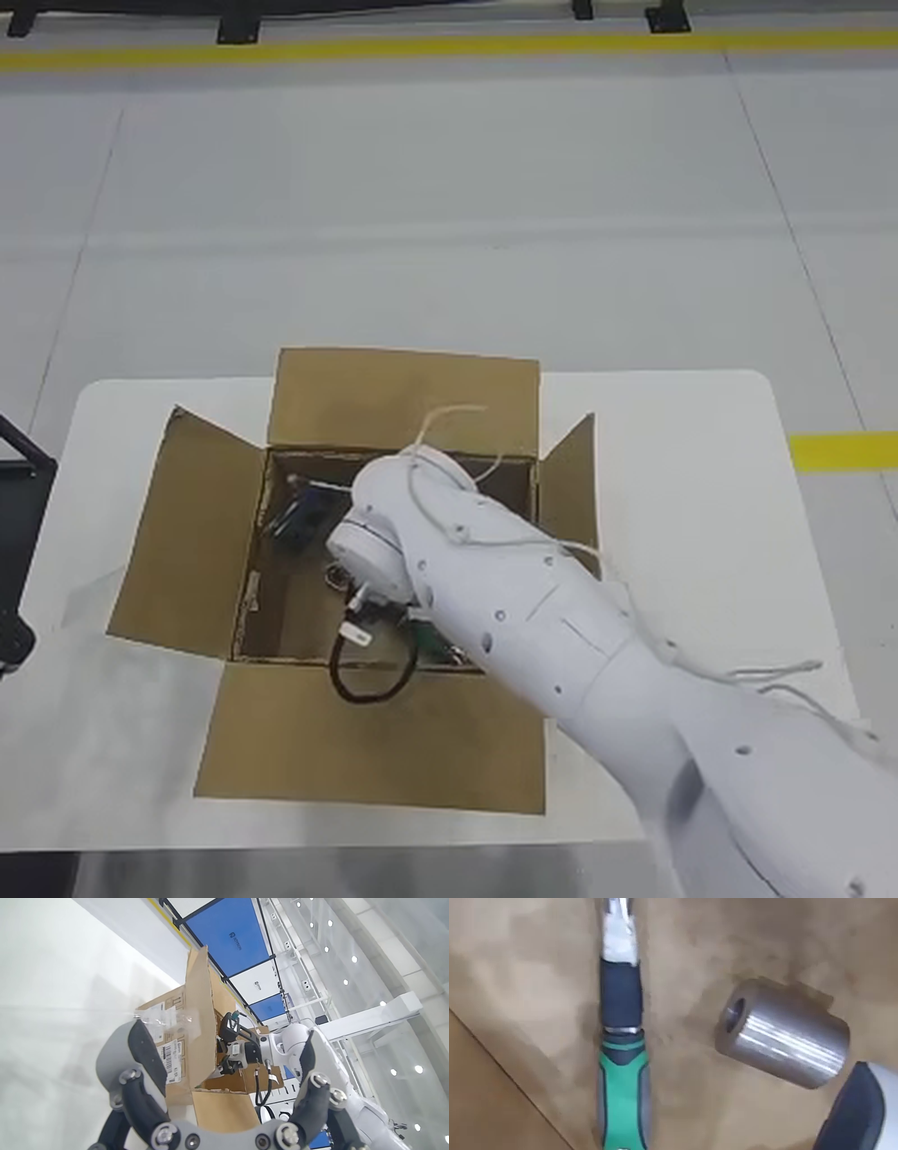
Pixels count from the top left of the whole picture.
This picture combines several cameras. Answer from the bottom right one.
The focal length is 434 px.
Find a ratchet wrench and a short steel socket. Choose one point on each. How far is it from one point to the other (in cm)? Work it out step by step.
Ratchet wrench: at (621, 973), depth ≈ 20.4 cm
Short steel socket: at (782, 1033), depth ≈ 19.7 cm
Gap across the image ≈ 7.9 cm
Depth gap = 20.4 − 19.7 = 0.7 cm
Straight-line distance = √(gap across the image² + depth gap²) = √(7.9² + 0.7²) = 7.9 cm
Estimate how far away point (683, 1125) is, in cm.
26.9
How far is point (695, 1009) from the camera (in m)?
0.23
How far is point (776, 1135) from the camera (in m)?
0.27
